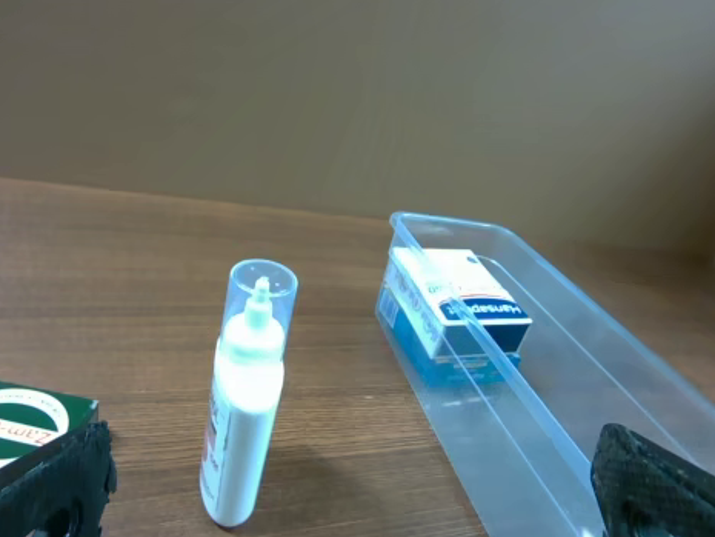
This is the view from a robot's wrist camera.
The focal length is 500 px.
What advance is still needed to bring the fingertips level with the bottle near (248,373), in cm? 10.3 cm
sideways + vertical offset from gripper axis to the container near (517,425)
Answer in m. 0.088 m to the right and 0.122 m down
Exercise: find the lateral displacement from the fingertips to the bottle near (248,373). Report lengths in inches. 1.8 in to the left
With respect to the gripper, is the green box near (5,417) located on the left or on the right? Left
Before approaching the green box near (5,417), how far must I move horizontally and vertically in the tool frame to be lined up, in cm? 17.9 cm to the left and 10.6 cm down
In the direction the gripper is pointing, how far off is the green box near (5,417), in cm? 12.3 cm
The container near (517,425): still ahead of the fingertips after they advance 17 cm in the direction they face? No
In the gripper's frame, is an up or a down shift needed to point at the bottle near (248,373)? Down
